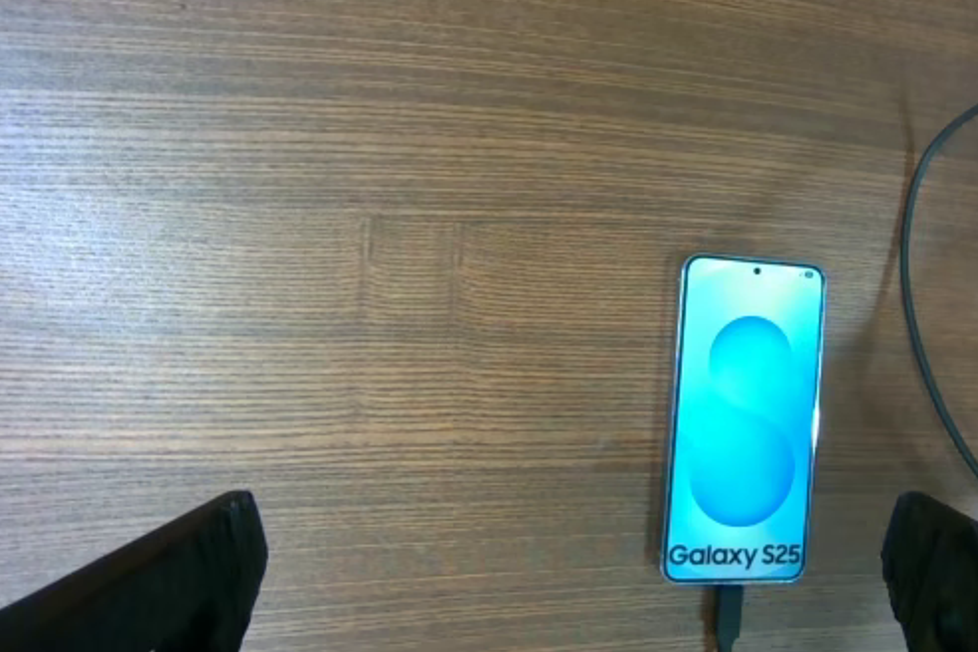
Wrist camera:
Moving straight along its axis, the tool tip reaches the level of the phone near [750, 303] after 19.0 cm.
